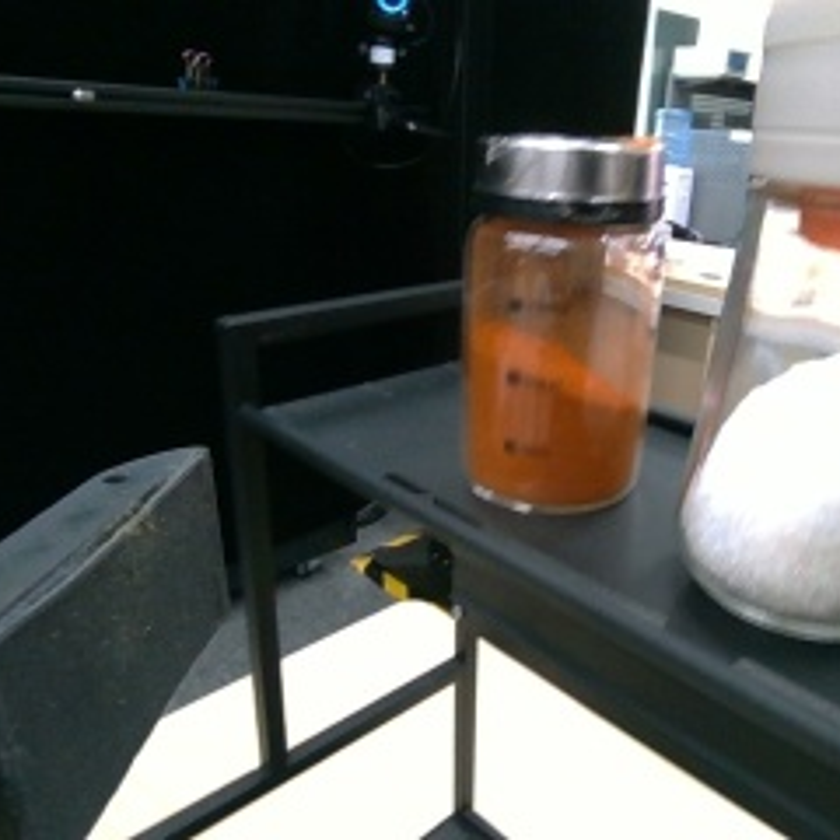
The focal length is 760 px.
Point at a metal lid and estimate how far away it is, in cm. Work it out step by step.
Location: (593, 173)
Edges: (481, 172), (659, 178)
Span in pixels = √((659 − 481)² + (178 − 172)²) = 178 px
Real span ≈ 4.8 cm
Depth = focal length × real span ÷ span in pixels = 760 × 4.8 ÷ 178 = 20.5 cm
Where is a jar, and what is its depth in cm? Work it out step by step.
Location: (565, 236)
Edges: (550, 512), (571, 138)
Span in pixels = √((571 − 550)² + (512 − 138)²) = 375 px
Real span ≈ 10.3 cm
Depth = focal length × real span ÷ span in pixels = 760 × 10.3 ÷ 375 = 20.9 cm
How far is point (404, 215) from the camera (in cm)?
153.5
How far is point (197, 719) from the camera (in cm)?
55.8
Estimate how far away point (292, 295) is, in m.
1.463
